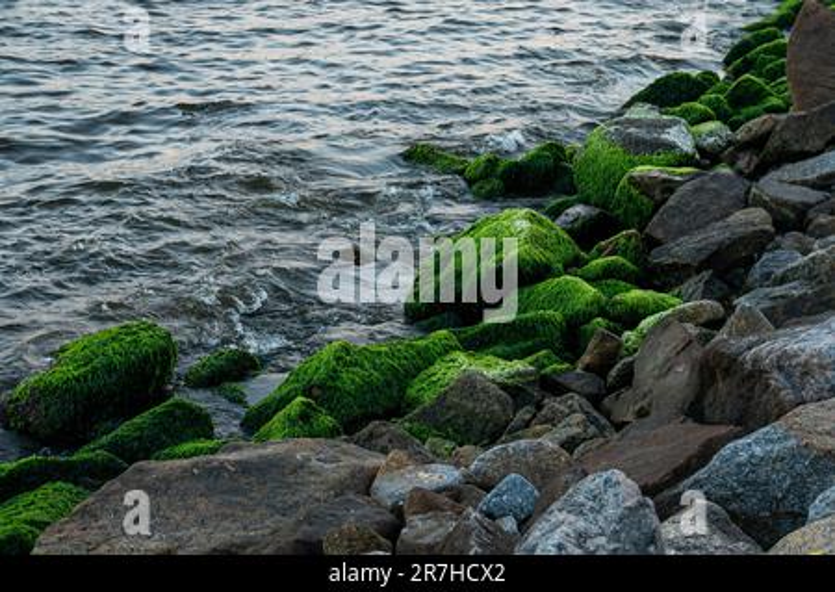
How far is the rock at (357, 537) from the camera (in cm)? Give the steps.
Endpoints: (322, 541), (391, 541)
Physical size ≈ 28.8 cm
Size in the image = 391 - 322 = 69 px
Focal length ≈ 1150 px
Distance = focal length * physical size / size in the image = 1150 * 28.8 / 69 = 480.0 cm
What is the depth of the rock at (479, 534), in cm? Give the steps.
Endpoints: (444, 539), (518, 538)
Physical size ≈ 28.9 cm
Size in the image = sqrt((518 - 444)^2 + (539 - 538)^2) = 74 px
Distance = focal length * physical size / size in the image = 1150 * 28.9 / 74 = 449.1 cm
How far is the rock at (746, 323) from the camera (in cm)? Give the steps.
Endpoints: (719, 334), (773, 325)
Physical size ≈ 31.6 cm
Size in the image = sqrt((773 - 719)^2 + (334 - 325)^2) = 55 px
Distance = focal length * physical size / size in the image = 1150 * 31.6 / 55 = 660.7 cm
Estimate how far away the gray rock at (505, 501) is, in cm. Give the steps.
Endpoints: (486, 517), (526, 478)
Physical size ≈ 24.6 cm
Size in the image = sqrt((526 - 486)^2 + (517 - 478)^2) = 56 px
Distance = focal length * physical size / size in the image = 1150 * 24.6 / 56 = 505.2 cm
